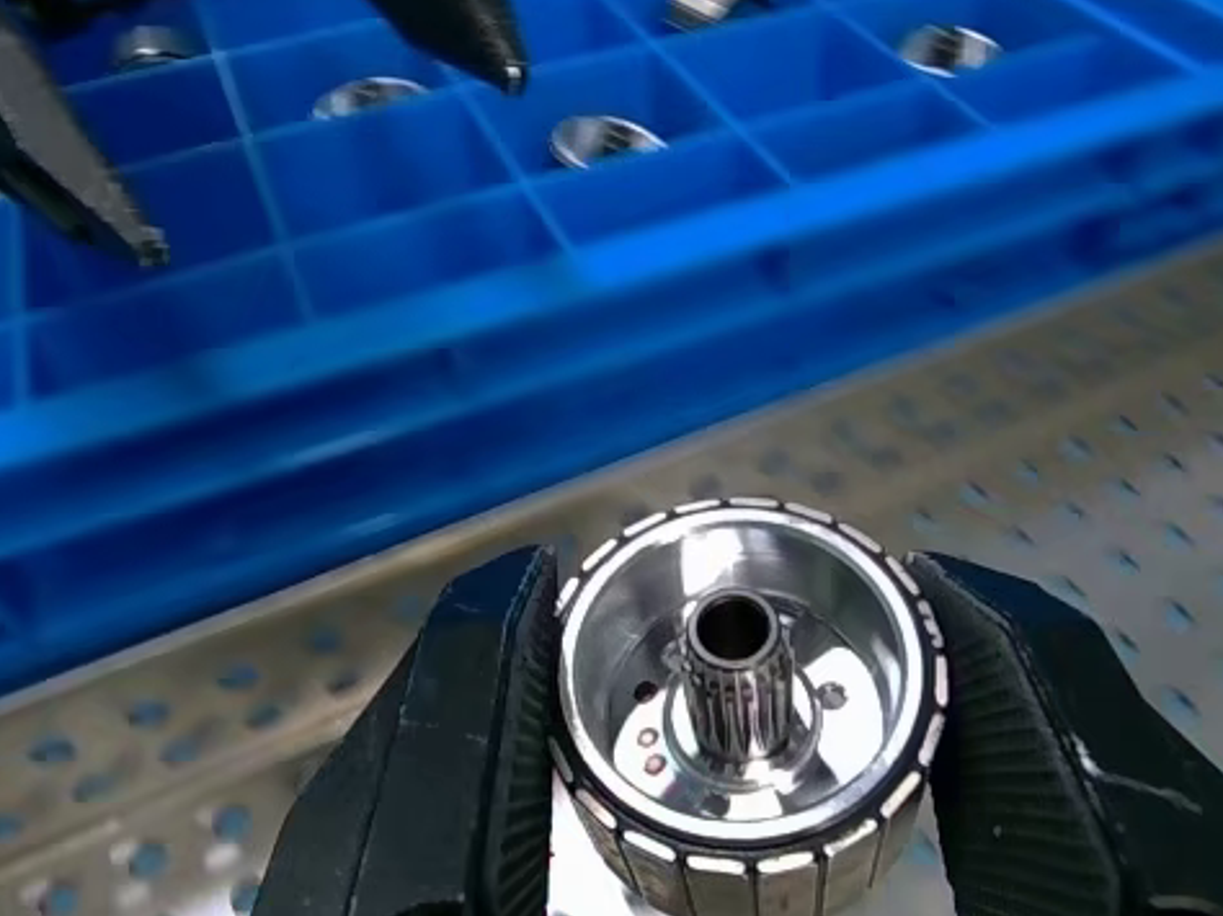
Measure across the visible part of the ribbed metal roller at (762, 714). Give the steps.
True span ≈ 3.1 cm
Opposite edges: (562, 708), (944, 721)
Apparent span = sqrt((944 - 562)^2 + (721 - 708)^2) = 382 px
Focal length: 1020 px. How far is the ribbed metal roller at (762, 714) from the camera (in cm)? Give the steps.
Depth = focal length * true span / apparent span = 1020 * 3.1 / 382 = 8.3 cm
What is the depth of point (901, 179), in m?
0.196
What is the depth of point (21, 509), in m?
0.164
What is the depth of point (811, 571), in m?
0.092
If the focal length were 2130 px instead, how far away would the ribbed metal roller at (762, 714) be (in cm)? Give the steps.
Depth = focal length * true span / apparent span = 2130 * 3.1 / 382 = 17.3 cm
